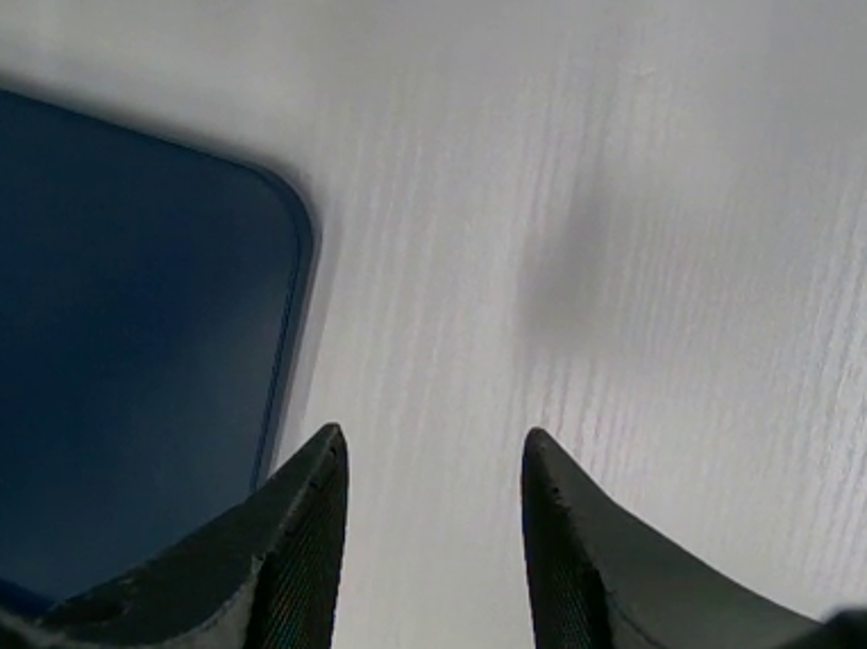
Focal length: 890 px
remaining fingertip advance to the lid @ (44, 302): 109 mm
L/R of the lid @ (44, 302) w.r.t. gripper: Left
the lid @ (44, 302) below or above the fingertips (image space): Above
